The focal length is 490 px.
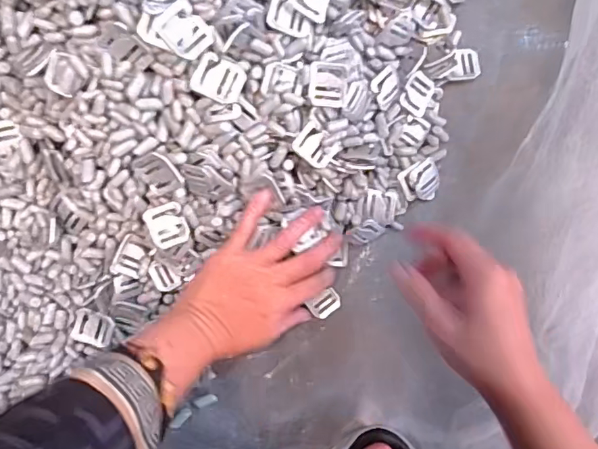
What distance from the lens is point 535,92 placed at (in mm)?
457

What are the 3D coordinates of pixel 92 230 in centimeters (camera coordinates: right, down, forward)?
(-17.7, 0.6, 42.7)

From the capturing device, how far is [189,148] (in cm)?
38.5

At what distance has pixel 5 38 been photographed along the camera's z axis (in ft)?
1.20

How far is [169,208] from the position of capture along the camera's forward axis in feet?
1.33

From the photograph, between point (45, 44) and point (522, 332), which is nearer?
point (522, 332)

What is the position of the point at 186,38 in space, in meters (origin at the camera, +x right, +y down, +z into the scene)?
(-0.078, -0.129, 0.345)

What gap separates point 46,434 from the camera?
25.5cm

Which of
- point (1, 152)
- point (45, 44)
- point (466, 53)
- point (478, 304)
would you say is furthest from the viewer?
point (466, 53)

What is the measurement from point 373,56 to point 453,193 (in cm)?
15.2

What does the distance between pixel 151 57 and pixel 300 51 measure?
4.36 inches

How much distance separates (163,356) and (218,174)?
14.2 cm

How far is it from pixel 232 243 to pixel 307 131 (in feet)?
0.36

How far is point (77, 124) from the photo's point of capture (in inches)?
14.69

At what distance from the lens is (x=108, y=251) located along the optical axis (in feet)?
1.42

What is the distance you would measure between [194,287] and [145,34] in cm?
19.7

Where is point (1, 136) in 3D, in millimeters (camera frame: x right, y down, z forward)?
(-245, -72, 411)

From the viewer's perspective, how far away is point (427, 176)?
460 mm

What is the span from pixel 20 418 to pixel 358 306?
0.30 meters

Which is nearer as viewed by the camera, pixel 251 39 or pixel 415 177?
pixel 251 39

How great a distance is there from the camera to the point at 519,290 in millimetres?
325

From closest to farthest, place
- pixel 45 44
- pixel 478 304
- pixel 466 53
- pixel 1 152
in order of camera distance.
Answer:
pixel 478 304, pixel 45 44, pixel 1 152, pixel 466 53

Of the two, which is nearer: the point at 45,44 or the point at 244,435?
the point at 45,44
